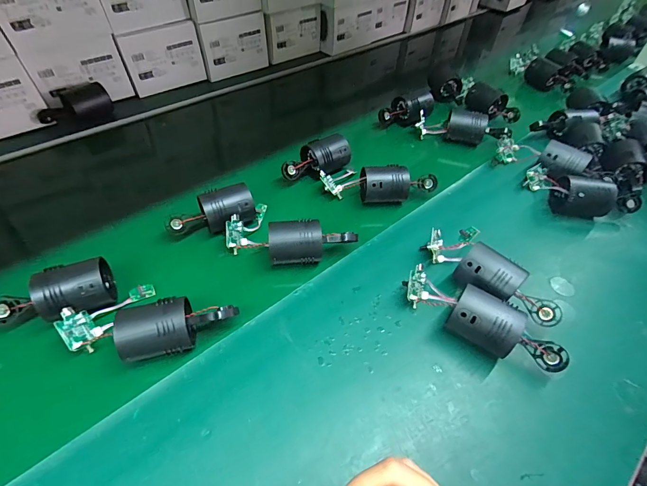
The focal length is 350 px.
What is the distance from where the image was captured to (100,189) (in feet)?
2.698

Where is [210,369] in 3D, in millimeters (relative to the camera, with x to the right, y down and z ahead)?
(-115, 129, 359)

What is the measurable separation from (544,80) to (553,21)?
1.494m

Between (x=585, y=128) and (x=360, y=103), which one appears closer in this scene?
(x=585, y=128)

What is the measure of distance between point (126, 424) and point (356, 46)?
3.326ft

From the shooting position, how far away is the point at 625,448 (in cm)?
33.8

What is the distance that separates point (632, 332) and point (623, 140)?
0.381 meters

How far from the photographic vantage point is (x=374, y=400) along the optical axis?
0.347 metres

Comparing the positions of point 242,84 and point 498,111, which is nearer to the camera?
point 498,111

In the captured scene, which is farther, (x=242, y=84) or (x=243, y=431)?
(x=242, y=84)

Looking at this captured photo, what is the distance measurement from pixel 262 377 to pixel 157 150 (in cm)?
70.2

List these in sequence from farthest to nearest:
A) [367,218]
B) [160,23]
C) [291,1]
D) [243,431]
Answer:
[291,1]
[160,23]
[367,218]
[243,431]

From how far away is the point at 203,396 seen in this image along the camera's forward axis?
0.340 metres

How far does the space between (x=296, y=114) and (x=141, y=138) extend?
1.378ft

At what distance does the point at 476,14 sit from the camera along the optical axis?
1.338 meters

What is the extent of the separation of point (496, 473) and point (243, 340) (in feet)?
0.879

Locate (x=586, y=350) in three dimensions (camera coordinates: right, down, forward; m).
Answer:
(0.296, 0.122, 0.396)

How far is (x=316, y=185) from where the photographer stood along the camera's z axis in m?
0.579

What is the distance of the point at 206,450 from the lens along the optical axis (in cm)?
31.1

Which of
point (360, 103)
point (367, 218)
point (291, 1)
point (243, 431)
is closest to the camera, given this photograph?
point (243, 431)

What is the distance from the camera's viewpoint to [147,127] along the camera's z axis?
2.564 feet

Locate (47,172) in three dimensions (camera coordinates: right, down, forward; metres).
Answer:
(-0.560, -0.142, 0.713)

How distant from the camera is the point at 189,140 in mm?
883
